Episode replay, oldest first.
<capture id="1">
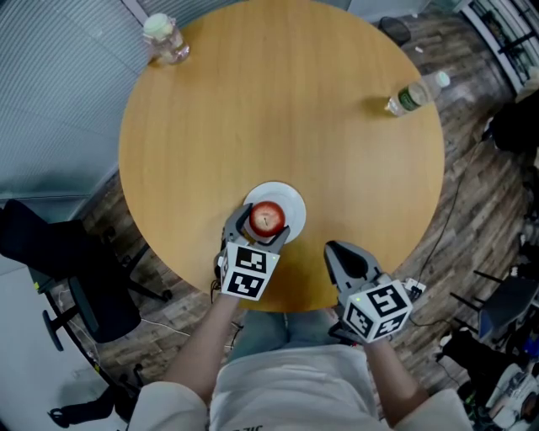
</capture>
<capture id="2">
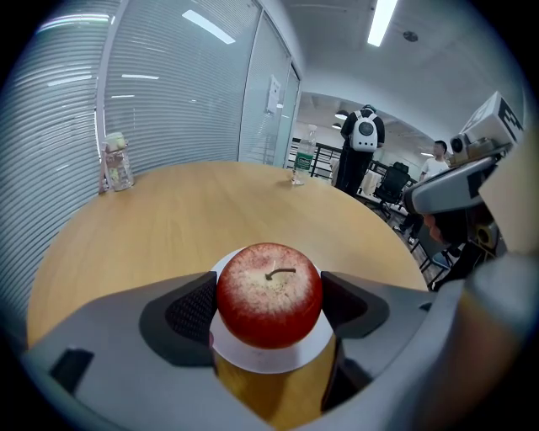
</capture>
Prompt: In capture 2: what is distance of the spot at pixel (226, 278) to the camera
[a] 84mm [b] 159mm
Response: [a]

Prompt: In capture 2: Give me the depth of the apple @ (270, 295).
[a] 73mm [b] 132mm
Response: [a]

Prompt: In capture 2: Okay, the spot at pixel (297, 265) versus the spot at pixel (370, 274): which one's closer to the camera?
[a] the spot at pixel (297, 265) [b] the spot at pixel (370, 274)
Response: [a]

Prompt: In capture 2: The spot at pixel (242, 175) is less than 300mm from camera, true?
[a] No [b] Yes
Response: [a]

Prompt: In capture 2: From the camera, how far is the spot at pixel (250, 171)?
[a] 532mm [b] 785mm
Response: [a]

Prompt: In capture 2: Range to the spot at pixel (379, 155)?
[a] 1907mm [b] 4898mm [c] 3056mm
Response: [c]

